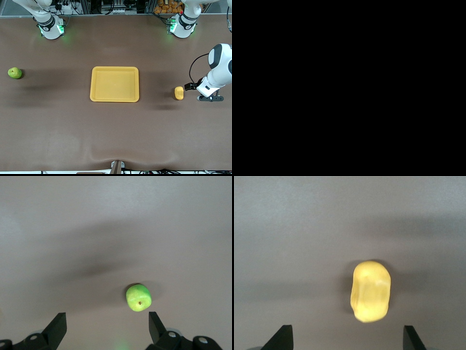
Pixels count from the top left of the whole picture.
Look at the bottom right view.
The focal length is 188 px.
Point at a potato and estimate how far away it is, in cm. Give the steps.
Pixel: (370, 291)
Edges: (367, 322), (374, 261)
Size in pixels = √((374 − 367)² + (322 − 261)²) = 61 px
Physical size ≈ 8.3 cm
Distance = focal length × physical size ÷ size in pixels = 188 × 8.3 ÷ 61 = 25.6 cm
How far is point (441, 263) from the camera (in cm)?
28.5
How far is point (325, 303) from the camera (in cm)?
29.9
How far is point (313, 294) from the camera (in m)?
0.29
